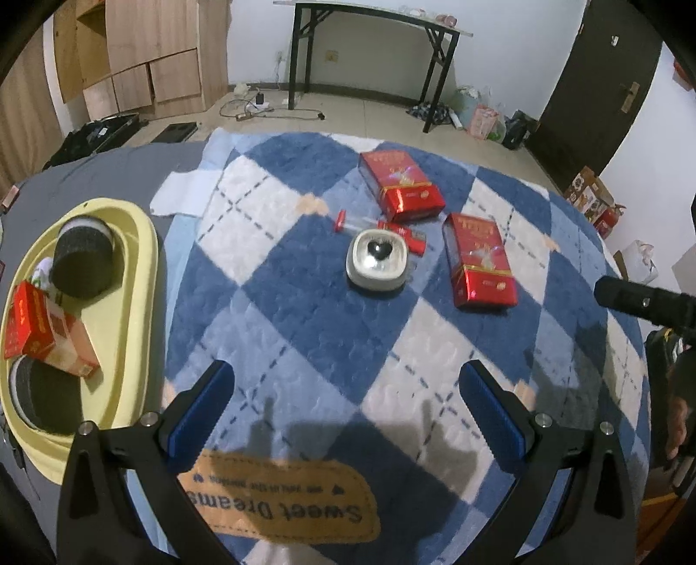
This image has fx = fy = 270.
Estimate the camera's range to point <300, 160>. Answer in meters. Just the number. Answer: 0.275
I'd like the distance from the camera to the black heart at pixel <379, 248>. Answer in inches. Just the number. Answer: 7.6
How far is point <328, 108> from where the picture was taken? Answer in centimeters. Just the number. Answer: 135.4
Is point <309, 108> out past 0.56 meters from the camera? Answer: Yes.
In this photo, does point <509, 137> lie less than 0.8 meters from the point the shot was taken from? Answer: No.
